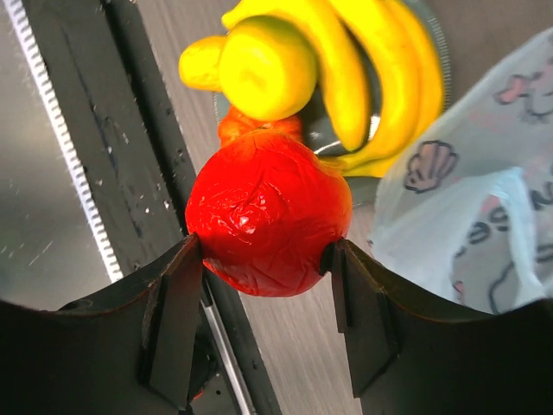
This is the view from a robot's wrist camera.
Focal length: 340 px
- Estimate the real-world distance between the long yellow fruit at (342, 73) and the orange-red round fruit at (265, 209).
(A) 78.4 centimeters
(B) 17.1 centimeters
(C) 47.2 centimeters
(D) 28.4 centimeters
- B
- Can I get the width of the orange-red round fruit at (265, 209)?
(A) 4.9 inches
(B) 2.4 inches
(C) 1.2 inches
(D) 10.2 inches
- B
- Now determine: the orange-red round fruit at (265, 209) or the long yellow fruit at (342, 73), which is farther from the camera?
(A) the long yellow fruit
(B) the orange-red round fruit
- A
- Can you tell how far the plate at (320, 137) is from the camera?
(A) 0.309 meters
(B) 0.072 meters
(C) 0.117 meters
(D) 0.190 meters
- A
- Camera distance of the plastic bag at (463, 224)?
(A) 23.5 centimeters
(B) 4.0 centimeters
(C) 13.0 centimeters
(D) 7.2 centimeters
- A
